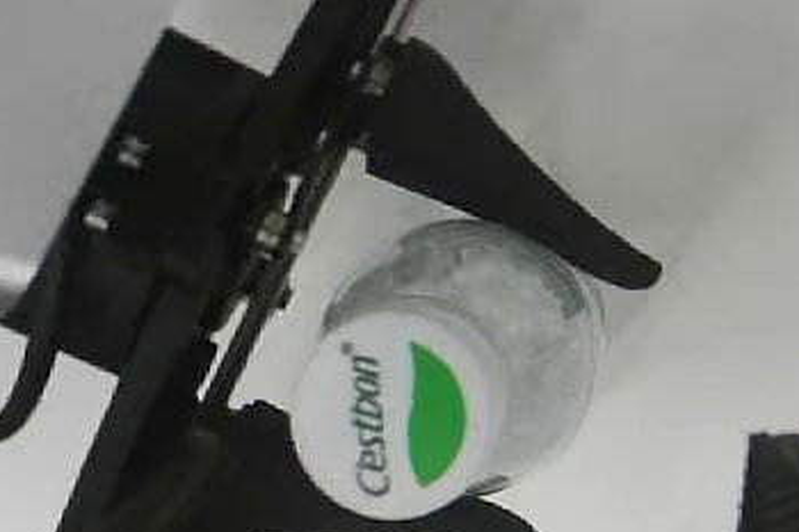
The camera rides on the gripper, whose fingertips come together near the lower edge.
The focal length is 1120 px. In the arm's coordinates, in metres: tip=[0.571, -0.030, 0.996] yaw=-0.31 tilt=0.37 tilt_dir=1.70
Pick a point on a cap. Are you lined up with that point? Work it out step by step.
Cap: at (405, 416)
Going straight down, the gripper lands at: (575, 355)
Offset right in the picture ~ -0.020 m
Offset up in the picture ~ 0.002 m
Picture right, in the arm's axes = (cos(yaw), sin(yaw)) = (cos(-0.31), sin(-0.31)) = (0.952, -0.305)
Picture up, in the arm's axes = (-sin(yaw), cos(yaw)) = (0.305, 0.952)
Move = offset right * picture right + offset up * picture up = -0.020 * (0.952, -0.305) + 0.002 * (0.305, 0.952) = (-0.018, 0.008) m
Goal = tip + move = (0.571, -0.030) + (-0.018, 0.008) = (0.553, -0.022) m
Length of the move = sqrt((-0.018)**2 + 0.008**2) = 0.01970 m
Lined up (within 0.02 m)? 0.01970 < 0.02, so yes
